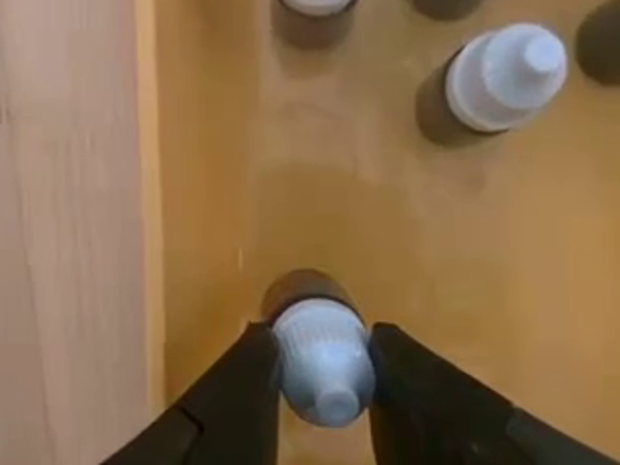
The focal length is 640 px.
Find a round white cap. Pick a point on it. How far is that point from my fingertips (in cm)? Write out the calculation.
Where the fingertips would meet: at (311, 360), depth: about 10.9 cm
Round white cap: at (511, 67), depth: about 10.5 cm
Ahead = object depth - fingertip depth = 10.5 - 10.9 = -0.4 cm
Right of the fingertips: about 3.3 cm
Down from the fingertips: about -4.9 cm
Distance = sqrt(ahead^2 + right^2 + down^2) = sqrt((-0.4)^2 + 3.3^2 + (-4.9)^2) = 5.9 cm
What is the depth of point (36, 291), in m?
0.153
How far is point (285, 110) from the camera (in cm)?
14.4
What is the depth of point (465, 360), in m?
0.147
